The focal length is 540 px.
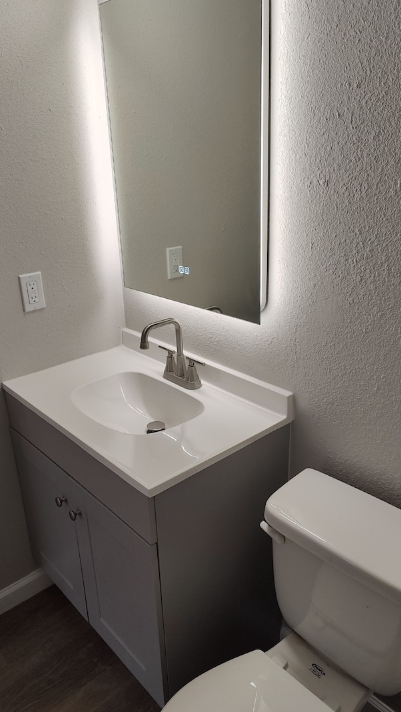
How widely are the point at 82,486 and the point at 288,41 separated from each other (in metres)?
1.21

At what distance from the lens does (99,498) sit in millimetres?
1412

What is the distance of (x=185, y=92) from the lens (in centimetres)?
147

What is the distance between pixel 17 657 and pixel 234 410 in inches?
43.2

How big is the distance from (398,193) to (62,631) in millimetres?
1708

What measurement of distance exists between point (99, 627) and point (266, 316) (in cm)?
107

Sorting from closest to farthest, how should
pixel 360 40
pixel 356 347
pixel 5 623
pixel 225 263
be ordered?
1. pixel 360 40
2. pixel 356 347
3. pixel 225 263
4. pixel 5 623

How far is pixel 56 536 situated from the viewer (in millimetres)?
1736

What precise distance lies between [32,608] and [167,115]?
1.72 m

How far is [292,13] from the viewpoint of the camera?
1.15 meters

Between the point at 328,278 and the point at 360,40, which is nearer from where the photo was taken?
the point at 360,40

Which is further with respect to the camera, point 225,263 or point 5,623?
point 5,623

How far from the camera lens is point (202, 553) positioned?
4.47ft

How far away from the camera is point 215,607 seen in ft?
4.72

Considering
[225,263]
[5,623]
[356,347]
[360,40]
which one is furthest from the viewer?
[5,623]

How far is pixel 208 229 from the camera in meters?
1.53

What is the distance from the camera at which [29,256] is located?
5.51 ft

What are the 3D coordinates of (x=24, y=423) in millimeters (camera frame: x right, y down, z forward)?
(-546, 210, 1679)

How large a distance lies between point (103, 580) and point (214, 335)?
773 mm

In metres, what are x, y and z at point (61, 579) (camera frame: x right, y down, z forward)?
(-0.46, 0.75, 1.81)

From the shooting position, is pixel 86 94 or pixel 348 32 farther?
pixel 86 94

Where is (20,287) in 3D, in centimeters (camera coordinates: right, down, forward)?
(-56, -21, 168)

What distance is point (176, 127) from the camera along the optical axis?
60.2 inches
